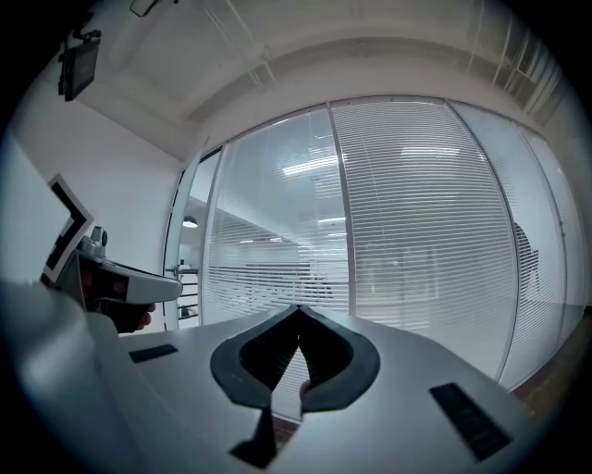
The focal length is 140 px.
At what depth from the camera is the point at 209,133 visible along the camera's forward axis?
1196 mm

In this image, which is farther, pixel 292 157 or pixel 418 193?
pixel 292 157

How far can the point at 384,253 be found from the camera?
569mm

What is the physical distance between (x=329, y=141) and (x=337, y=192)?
395 millimetres

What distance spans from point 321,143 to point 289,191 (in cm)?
39.4

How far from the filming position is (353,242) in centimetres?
62.8

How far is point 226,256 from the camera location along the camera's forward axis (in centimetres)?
88.6

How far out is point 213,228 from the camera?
0.990 metres

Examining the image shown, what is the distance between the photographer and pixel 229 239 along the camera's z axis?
90.5 cm

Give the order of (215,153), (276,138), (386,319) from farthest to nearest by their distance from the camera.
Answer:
(215,153) > (276,138) > (386,319)

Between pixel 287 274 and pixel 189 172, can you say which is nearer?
pixel 287 274

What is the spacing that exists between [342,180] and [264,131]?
34.61 inches

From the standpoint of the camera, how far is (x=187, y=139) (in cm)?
125.1

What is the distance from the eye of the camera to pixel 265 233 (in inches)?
32.16

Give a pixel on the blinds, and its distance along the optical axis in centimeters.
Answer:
(416, 232), 52.9 centimeters

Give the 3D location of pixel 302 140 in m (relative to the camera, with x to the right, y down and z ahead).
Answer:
(0.037, -0.676, 0.881)

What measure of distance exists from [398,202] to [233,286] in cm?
105.3

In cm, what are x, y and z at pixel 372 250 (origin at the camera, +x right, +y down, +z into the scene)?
(34.6, 7.0, 59.2)
